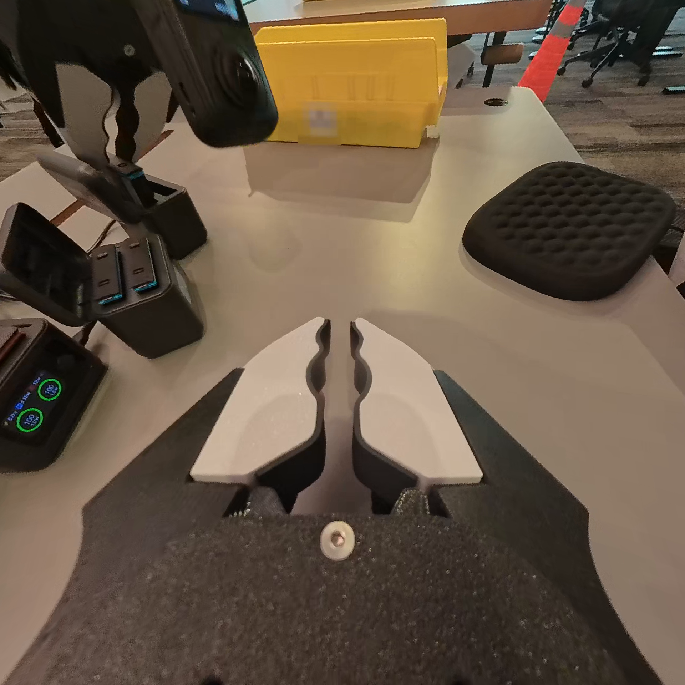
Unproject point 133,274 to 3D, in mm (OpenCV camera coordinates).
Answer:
(-128, -41, 176)

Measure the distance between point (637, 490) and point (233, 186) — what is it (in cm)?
43.6

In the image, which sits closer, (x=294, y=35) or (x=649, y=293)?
(x=649, y=293)

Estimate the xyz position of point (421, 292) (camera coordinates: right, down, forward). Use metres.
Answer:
(0.063, -0.040, 0.228)

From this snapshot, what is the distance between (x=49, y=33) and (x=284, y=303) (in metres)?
0.175

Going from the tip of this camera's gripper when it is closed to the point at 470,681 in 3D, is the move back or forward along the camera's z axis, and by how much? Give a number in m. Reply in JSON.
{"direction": "back", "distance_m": 0.107}

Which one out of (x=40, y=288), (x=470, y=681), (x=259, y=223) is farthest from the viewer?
(x=259, y=223)

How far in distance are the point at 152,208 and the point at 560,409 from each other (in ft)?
1.058

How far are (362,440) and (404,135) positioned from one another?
41.8 centimetres

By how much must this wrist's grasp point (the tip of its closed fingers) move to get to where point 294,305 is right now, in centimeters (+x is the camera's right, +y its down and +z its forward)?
(-3.7, -2.0, 8.5)

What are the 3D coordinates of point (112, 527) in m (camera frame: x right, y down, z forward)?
(-0.043, 0.034, 0.053)

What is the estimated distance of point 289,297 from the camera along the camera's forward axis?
0.770 feet

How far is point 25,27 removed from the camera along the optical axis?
130 mm

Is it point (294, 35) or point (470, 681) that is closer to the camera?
point (470, 681)

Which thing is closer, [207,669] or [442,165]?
[207,669]

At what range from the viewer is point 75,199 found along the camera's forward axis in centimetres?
35.9

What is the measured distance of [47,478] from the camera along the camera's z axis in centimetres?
16.2

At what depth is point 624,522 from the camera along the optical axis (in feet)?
0.438

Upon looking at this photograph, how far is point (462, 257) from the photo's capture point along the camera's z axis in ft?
0.816

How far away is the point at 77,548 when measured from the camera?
0.142 m

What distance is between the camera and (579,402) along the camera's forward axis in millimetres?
168

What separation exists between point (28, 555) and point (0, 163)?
366.5cm

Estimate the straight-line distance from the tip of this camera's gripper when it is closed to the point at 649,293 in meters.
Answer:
0.239

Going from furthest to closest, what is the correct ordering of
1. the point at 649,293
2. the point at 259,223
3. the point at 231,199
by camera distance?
the point at 231,199
the point at 259,223
the point at 649,293

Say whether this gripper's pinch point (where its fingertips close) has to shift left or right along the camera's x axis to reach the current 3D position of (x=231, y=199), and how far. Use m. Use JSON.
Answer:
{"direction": "left", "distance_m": 0.127}

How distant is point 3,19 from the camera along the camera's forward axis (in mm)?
128

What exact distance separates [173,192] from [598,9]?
155.14 inches
